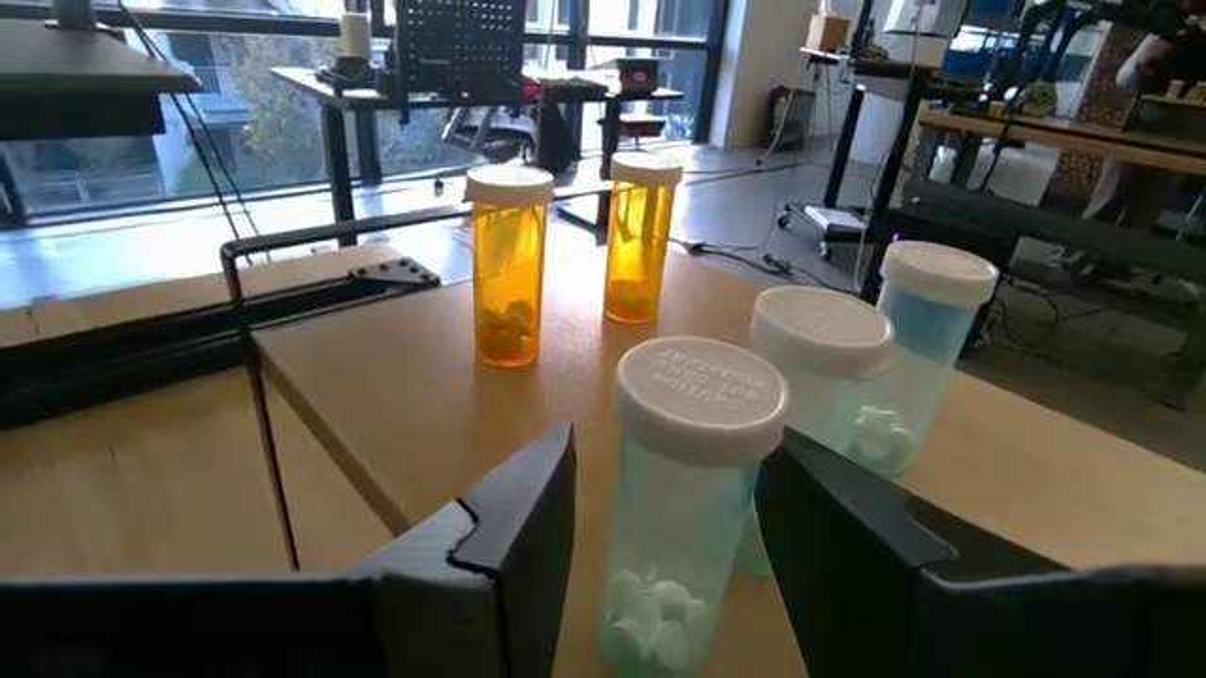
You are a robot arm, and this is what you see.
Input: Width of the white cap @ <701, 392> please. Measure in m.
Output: About 0.024 metres.
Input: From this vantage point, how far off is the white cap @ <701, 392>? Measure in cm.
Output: Estimated at 8.8 centimetres.
